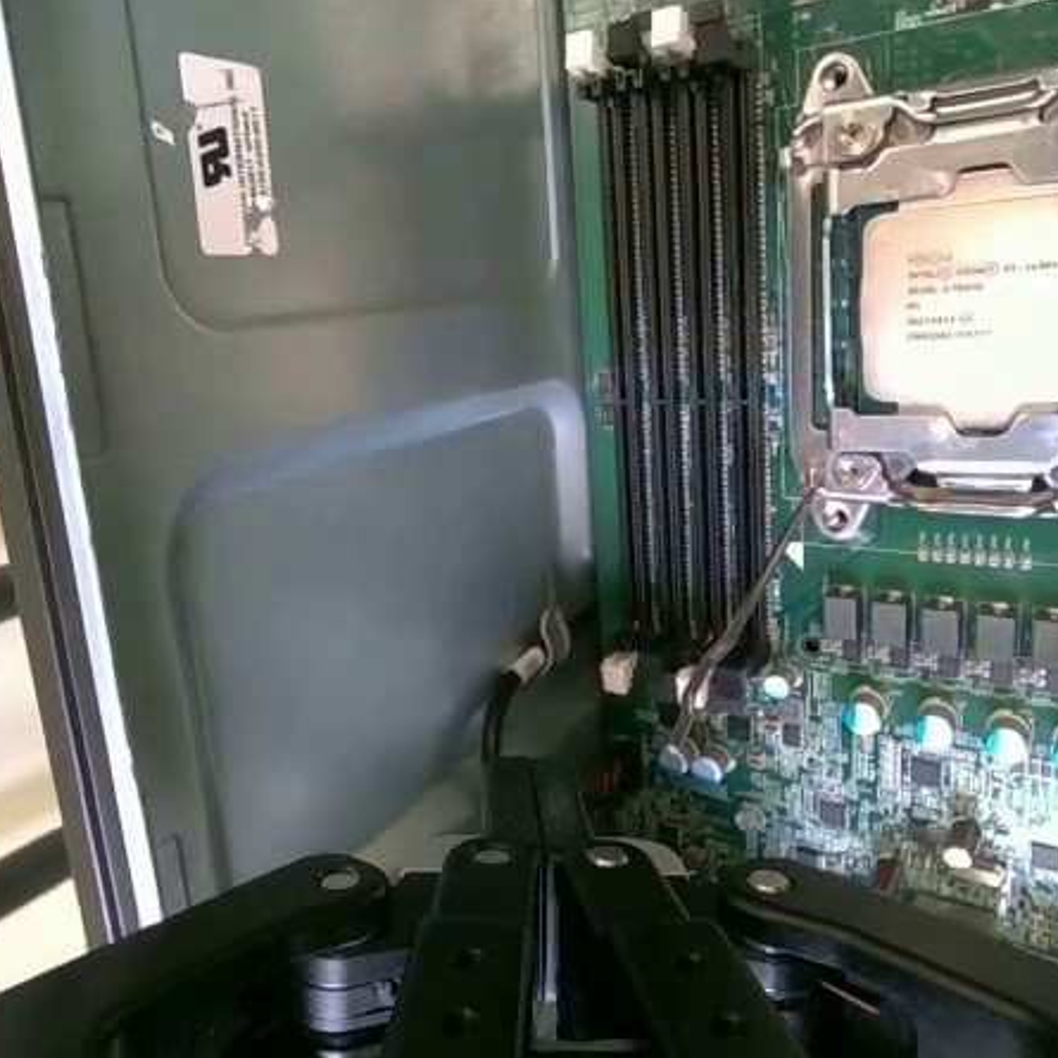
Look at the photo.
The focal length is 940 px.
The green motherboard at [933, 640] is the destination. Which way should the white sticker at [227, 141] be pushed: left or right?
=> Right.
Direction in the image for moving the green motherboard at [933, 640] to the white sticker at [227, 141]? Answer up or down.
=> Up.
